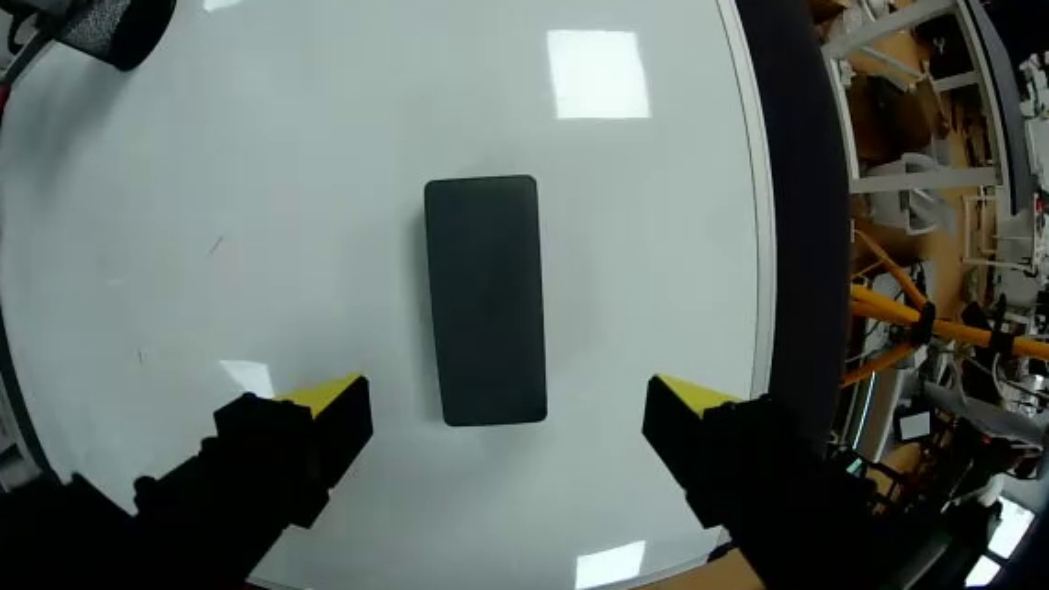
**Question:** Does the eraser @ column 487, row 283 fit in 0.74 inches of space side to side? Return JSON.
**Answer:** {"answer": false}

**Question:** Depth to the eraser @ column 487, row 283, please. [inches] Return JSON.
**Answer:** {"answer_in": 6.2}

